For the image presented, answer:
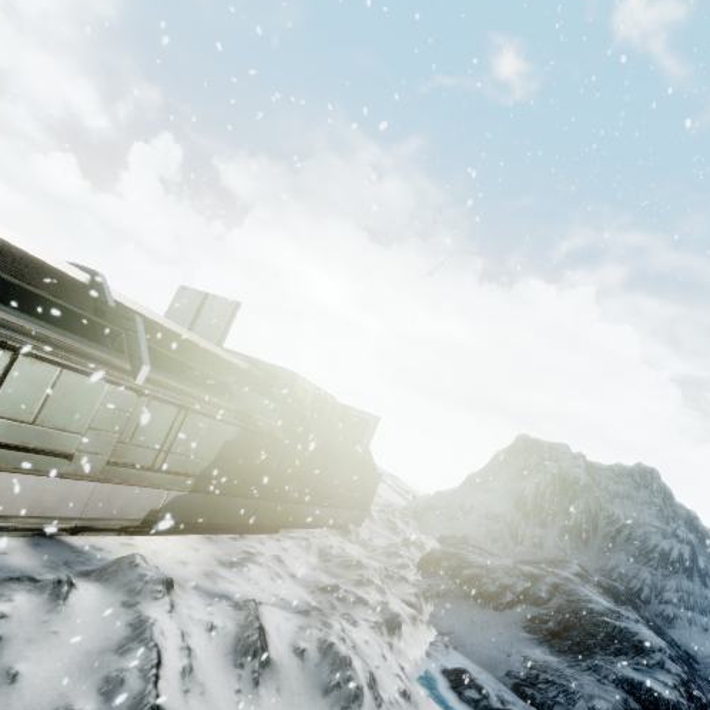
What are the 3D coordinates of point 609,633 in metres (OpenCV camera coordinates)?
(8.14, 8.94, 13.86)

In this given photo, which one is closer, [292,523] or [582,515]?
[292,523]

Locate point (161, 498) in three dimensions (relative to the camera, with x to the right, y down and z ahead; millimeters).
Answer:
(-4185, 3163, 10003)

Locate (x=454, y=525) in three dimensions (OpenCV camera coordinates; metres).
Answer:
(7.22, 12.44, 32.23)

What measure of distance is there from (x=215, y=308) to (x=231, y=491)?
30.2 ft

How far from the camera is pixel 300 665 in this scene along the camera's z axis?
297 inches

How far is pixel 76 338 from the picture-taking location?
27.2ft

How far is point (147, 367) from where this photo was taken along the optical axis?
9.24m

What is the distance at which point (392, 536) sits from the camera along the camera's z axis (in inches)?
943

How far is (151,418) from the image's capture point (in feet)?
30.4

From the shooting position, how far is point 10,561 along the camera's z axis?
682 centimetres

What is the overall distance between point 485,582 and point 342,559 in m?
7.60

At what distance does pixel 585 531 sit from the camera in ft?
101

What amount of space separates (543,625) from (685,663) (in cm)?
1185

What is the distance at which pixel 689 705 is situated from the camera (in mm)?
11010

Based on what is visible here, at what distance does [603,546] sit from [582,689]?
22529 millimetres

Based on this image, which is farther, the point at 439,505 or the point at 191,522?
the point at 439,505

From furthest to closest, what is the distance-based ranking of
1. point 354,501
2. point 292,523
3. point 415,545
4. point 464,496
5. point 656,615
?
point 464,496 → point 656,615 → point 415,545 → point 354,501 → point 292,523

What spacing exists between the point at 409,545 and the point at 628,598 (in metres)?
11.8

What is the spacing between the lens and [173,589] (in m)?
7.32

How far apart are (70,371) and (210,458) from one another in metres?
4.17

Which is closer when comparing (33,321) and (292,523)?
(33,321)

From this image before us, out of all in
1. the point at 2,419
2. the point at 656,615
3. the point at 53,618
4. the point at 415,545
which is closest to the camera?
the point at 53,618
